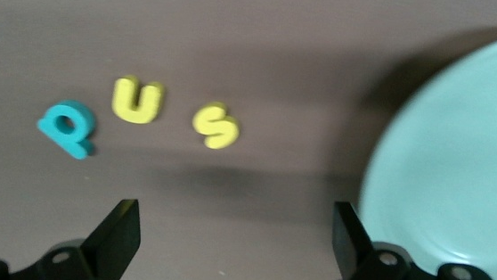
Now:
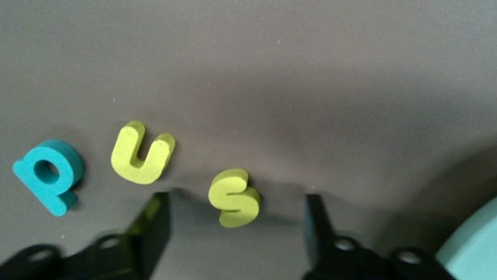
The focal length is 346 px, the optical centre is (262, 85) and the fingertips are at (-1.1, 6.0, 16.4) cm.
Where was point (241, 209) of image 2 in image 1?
[223, 132]
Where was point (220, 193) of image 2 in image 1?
[203, 121]
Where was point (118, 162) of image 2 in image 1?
[120, 109]
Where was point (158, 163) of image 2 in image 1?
[153, 105]
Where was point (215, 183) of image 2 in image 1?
[198, 113]
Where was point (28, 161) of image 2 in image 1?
[48, 118]
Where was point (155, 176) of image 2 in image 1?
[152, 115]
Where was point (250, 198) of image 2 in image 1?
[230, 123]
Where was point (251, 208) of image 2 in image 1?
[232, 131]
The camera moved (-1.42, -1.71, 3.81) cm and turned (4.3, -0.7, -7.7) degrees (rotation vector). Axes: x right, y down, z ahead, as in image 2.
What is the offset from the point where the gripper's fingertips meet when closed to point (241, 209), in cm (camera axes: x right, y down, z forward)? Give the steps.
Same point in image 1: (223, 132)
Lens distortion: small
Corrected for the turn = (223, 132) rotated by (-4.3, 0.7, 7.7) degrees = (219, 153)
Parallax in y = 153 − 209 = -56 px
Pixels from centre = 153 − 85 = 68 px
Depth = (focal length × move down − pixels from centre × move ahead) / parallax = (346 × (-1.71) − 68 × 3.81) / (-56) = (-591.66 − 259.08) / (-56) = -850.74 / (-56) = 15.2 cm
Right of the camera = (x − centre x) × depth / focal length = (241 − 262) × 15.2 / 346 = -0.9 cm
Down from the camera = (y − centre y) × depth / focal length = (209 − 85) × 15.2 / 346 = 5.4 cm
Offset = (right, down, depth) − fingertips = (-0.9, 5.4, 15.2) − (-1.1, 6.0, 16.4) = (0.2, -0.6, -1.2) cm
Is that point where the fingertips would close? yes
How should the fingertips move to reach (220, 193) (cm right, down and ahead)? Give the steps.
Same point in image 1: (203, 121)
Lens distortion: small
Corrected for the turn = (203, 121) rotated by (-4.3, 0.7, 7.7) degrees = (201, 139)
Parallax in y = 139 − 193 = -54 px
Pixels from centre = 139 − 85 = 54 px
Depth = (focal length × move down − pixels from centre × move ahead) / parallax = (346 × (-1.71) − 54 × 3.81) / (-54) = (-591.66 − 205.74) / (-54) = -797.4 / (-54) = 14.8 cm
Right of the camera = (x − centre x) × depth / focal length = (220 − 262) × 14.8 / 346 = -1.8 cm
Down from the camera = (y − centre y) × depth / focal length = (193 − 85) × 14.8 / 346 = 4.6 cm
Offset = (right, down, depth) − fingertips = (-1.8, 4.6, 14.8) − (-1.1, 6.0, 16.4) = (-0.7, -1.4, -1.6) cm
Is that point where the fingertips would close? maybe
